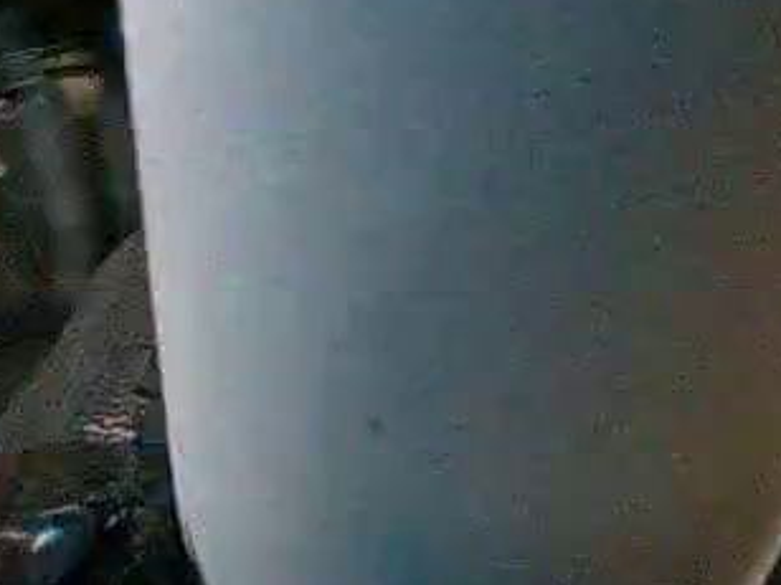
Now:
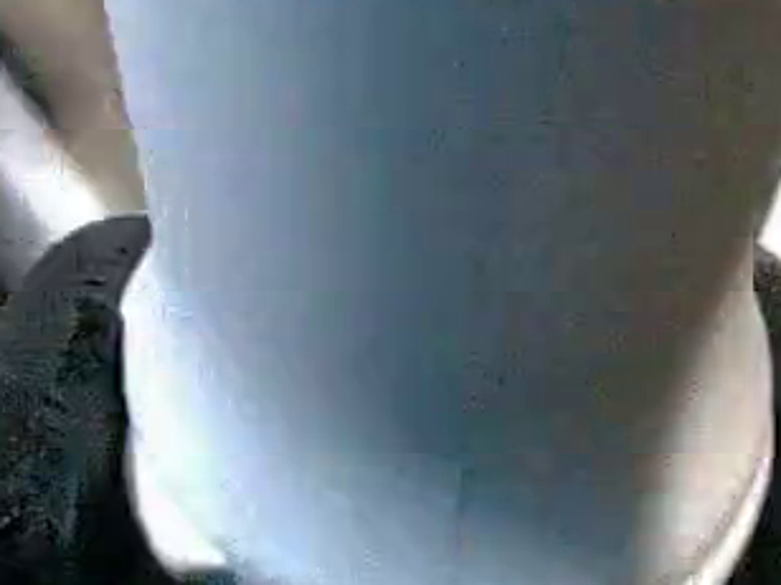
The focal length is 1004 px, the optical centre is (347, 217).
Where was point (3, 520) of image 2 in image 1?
on the gripper
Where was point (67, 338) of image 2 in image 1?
on the gripper
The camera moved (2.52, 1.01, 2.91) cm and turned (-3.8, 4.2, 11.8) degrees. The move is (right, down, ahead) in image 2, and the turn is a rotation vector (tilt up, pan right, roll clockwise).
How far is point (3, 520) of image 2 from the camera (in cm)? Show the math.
Match in image 1: it moves with the camera, so can't triangulate
Depth by eye ≈ 6.3 cm
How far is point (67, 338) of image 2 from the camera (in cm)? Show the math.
Match in image 1: it moves with the camera, so can't triangulate
Depth by eye ≈ 7.9 cm
